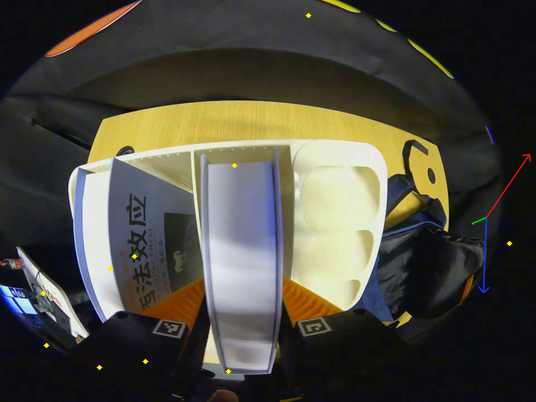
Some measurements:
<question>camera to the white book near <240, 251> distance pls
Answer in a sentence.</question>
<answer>The white book near <240, 251> is at a depth of 8.9 centimetres.</answer>
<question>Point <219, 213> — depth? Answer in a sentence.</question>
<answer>The depth of point <219, 213> is 8.9 centimetres.</answer>
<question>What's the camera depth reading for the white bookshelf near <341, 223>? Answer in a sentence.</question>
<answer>The distance between the lens and the white bookshelf near <341, 223> is 14.6 centimetres.</answer>
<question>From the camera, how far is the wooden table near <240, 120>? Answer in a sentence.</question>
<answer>From the viewpoint of this photo, the wooden table near <240, 120> is 31.8 centimetres away.</answer>
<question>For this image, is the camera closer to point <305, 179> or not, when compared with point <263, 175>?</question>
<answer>no</answer>
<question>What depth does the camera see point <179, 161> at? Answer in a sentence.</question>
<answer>From the viewpoint of this photo, point <179, 161> is 13.4 centimetres away.</answer>
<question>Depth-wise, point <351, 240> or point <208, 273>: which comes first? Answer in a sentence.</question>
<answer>Of point <351, 240> and point <208, 273>, the camera is closer to point <208, 273>.</answer>
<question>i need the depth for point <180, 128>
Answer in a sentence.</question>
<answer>The distance from the camera to point <180, 128> is 30.3 centimetres.</answer>
